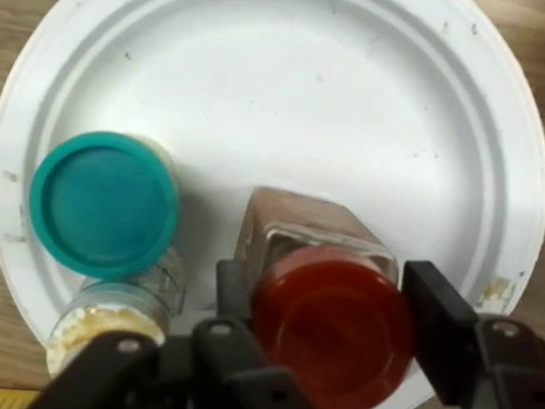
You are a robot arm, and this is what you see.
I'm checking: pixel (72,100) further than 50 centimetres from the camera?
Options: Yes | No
No
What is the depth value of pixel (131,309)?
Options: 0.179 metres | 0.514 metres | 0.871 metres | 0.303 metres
0.179 metres
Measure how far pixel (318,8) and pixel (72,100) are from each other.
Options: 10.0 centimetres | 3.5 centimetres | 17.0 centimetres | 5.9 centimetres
10.0 centimetres
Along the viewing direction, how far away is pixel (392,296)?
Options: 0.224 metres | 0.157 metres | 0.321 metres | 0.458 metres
0.157 metres
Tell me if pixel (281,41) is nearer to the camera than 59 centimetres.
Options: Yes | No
Yes
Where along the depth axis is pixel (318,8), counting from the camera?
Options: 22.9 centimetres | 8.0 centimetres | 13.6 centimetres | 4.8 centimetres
22.9 centimetres
